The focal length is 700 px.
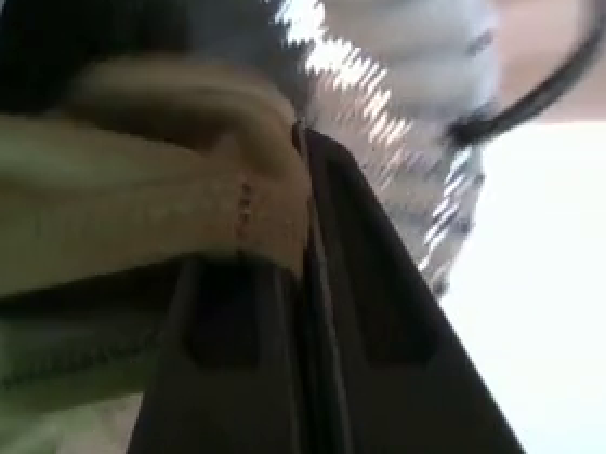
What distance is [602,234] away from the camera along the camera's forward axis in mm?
769

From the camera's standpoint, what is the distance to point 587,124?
0.768 meters

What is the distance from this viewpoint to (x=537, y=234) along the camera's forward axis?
81.8cm

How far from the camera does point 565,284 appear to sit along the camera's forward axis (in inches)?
30.76

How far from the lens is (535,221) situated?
82.3 cm

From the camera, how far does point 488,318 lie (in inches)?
32.64
